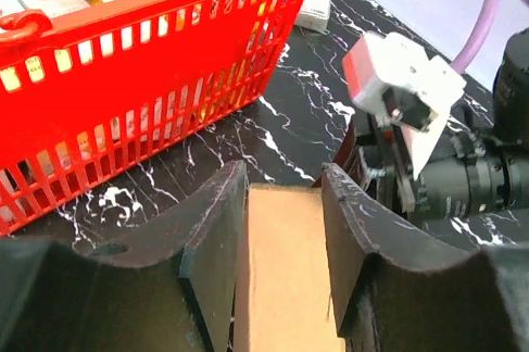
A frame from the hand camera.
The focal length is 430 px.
- L/R of the red basket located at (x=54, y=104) w.r.t. gripper: left
- Euclidean distance to the cardboard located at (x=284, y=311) from fingertips (centimeters): 12.0
